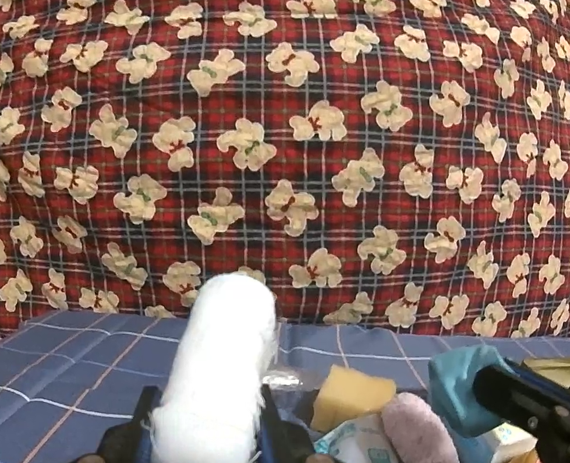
the spot at pixel (92, 166) camera range	45.1 cm
the spot at pixel (110, 292) depth	50.4 cm
the spot at pixel (53, 331) vs the spot at pixel (22, 262) nearer camera	the spot at pixel (53, 331)
camera range to the spot at pixel (264, 53)	46.1 cm
